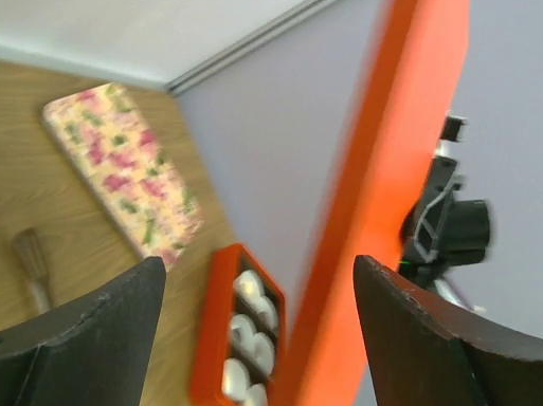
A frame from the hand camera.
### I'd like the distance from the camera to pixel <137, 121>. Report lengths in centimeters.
~75.1cm.

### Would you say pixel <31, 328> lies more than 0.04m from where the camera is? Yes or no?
Yes.

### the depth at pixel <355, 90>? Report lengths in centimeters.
~88.5cm.

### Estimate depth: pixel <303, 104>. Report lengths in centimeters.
~91.7cm.

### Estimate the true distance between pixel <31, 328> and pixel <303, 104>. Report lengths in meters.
~0.879m.

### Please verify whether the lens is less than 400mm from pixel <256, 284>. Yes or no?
No.

